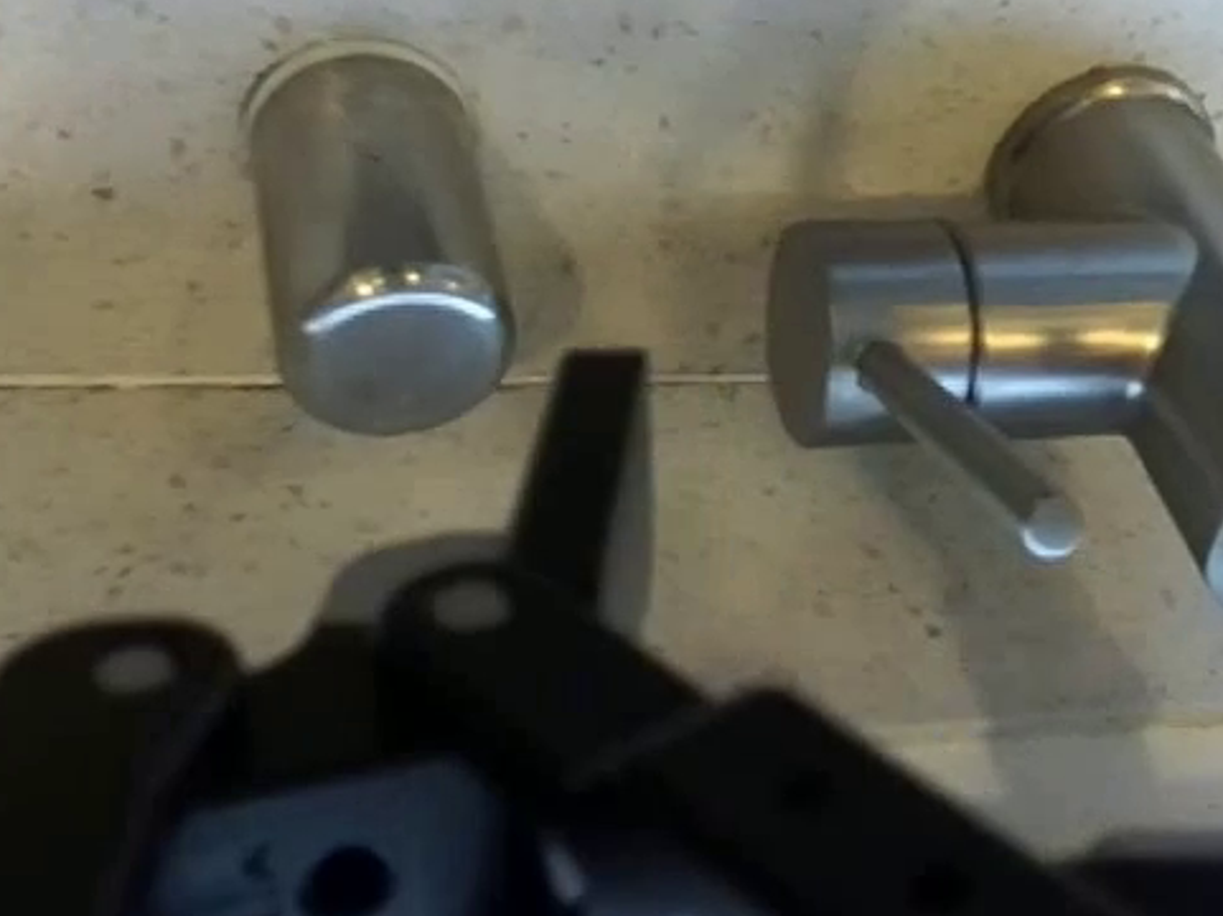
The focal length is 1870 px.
If the thin lever at pixel (934,416) is struck on the side facing away from the silver cylinder at pixel (380,245), which way does it get knocked from the camera's view, right or left?
left
In an unmirrored copy of the camera image, which side of the silver cylinder at pixel (380,245) would the thin lever at pixel (934,416) appear on: left or right?
right
